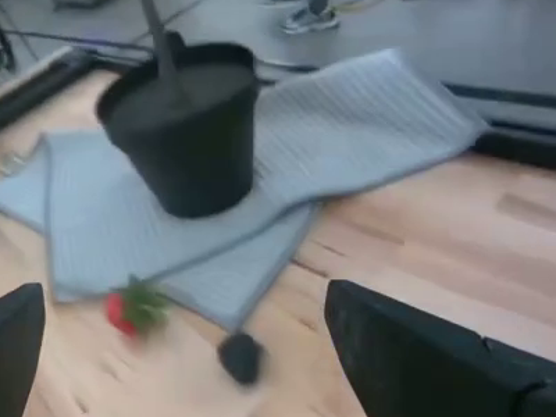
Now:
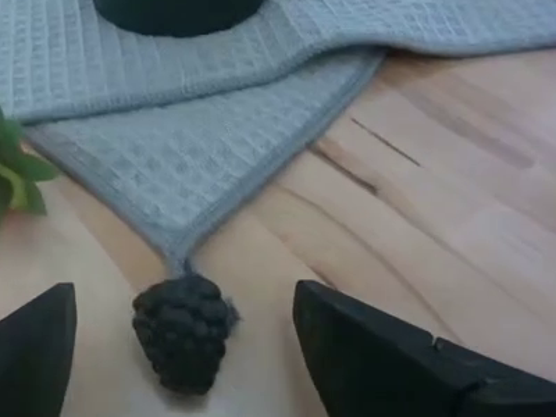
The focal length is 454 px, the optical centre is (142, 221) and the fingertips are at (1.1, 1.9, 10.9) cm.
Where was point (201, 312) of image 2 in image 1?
[245, 347]
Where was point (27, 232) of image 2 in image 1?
[161, 335]
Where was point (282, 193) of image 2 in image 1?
[280, 287]
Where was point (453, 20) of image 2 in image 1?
[357, 169]
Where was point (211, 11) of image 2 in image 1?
[224, 196]
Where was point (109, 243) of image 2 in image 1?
[200, 331]
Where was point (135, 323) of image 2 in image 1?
[218, 359]
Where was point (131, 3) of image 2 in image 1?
[183, 203]
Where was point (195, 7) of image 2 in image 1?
[215, 200]
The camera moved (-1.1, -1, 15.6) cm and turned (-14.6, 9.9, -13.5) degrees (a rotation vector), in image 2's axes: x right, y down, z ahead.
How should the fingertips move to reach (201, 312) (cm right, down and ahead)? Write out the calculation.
Same point in image 1: (245, 347)
Lens distortion: small
Without the rotation = (245, 347) rotated by (14.6, -9.9, 13.5) degrees = (146, 238)
Disparity in y = 238 - 312 = -74 px
Pixels from centre = 238 - 221 = 17 px
Depth = (focal length * move down - pixels from centre * move ahead) / disparity = (454 * (-1) - 17 * 15.6) / (-74) = (-454 - 265.2) / (-74) = -719.2 / (-74) = 9.7 cm
Right of the camera = (x - centre x) * depth / focal length = (201 - 142) * 9.7 / 454 = 1.3 cm
Down from the camera = (y - centre y) * depth / focal length = (312 - 221) * 9.7 / 454 = 1.9 cm
Offset = (right, down, depth) - fingertips = (1.3, 1.9, 9.7) - (1.1, 1.9, 10.9) = (0.2, 0.0, -1.2) cm
If I closed now, would that point be between the fingertips? yes
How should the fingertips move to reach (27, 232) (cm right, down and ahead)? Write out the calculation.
Same point in image 1: (161, 335)
Lens distortion: small
Without the rotation = (161, 335) rotated by (14.6, -9.9, 13.5) degrees = (70, 210)
Disparity in x = 70 - 27 = 43 px
Pixels from centre = 70 - 142 = -72 px
Depth = (focal length * move right - pixels from centre * move ahead) / disparity = (454 * (-1.1) - (-72) * 15.6) / 43 = (-499.4 - (-1123.2)) / 43 = 623.8 / 43 = 14.5 cm
Right of the camera = (x - centre x) * depth / focal length = (27 - 142) * 14.5 / 454 = -3.7 cm
Down from the camera = (y - centre y) * depth / focal length = (232 - 221) * 14.5 / 454 = 0.4 cm
Offset = (right, down, depth) - fingertips = (-3.7, 0.4, 14.5) - (1.1, 1.9, 10.9) = (-4.8, -1.5, 3.6) cm
If I closed now, would that point be between the fingertips? no
